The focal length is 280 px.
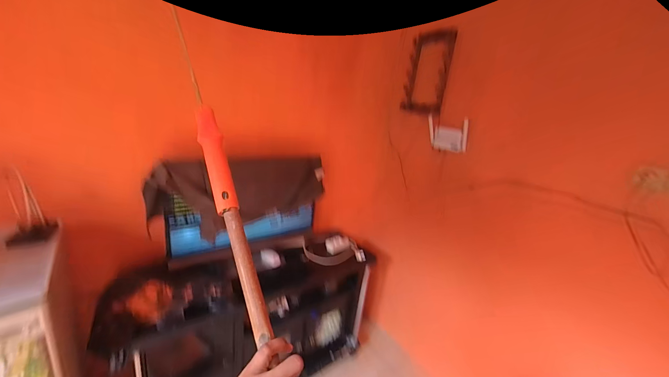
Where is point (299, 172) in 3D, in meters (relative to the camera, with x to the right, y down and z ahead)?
(-0.174, -0.080, 1.424)

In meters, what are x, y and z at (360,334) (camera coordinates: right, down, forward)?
(0.179, 0.996, 1.928)

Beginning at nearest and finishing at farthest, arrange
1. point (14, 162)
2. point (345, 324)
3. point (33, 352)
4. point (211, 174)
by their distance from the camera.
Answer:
point (211, 174) < point (33, 352) < point (14, 162) < point (345, 324)

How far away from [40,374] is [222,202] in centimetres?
79.4

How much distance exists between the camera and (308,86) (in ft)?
5.250

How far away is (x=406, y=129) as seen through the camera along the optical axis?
172.9cm

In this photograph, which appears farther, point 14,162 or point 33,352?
point 14,162

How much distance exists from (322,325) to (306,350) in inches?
6.53

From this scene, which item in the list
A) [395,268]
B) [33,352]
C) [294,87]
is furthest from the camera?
[395,268]

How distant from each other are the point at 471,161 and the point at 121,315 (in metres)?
1.574

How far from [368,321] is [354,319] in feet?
0.775

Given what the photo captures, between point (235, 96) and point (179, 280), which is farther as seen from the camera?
point (235, 96)

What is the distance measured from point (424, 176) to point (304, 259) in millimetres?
853

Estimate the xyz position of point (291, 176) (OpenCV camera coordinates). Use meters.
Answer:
(-0.215, -0.057, 1.410)

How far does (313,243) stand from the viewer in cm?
162.6

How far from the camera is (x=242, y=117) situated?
151.5 cm

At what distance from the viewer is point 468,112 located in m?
1.387

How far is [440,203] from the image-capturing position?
1.671 m

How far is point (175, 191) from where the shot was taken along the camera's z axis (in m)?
1.103

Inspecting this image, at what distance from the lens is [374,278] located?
6.709ft

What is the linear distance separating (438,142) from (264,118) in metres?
0.968

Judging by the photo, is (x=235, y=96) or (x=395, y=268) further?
(x=395, y=268)

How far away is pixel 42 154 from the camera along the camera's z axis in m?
1.065
